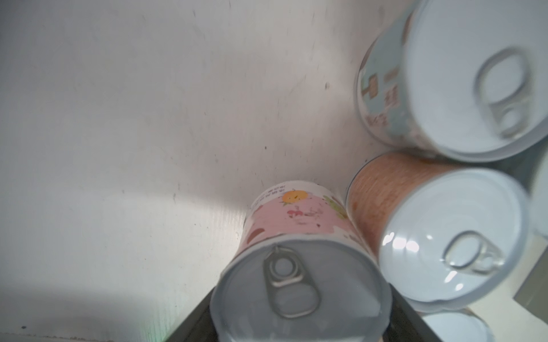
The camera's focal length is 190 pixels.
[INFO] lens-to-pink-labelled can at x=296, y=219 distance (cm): 8.1
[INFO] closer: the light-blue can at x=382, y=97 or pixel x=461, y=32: pixel x=461, y=32
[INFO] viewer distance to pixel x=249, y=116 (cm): 12.9
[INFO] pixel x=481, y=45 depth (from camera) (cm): 7.0
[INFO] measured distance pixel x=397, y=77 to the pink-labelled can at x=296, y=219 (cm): 7.1
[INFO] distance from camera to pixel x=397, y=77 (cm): 8.1
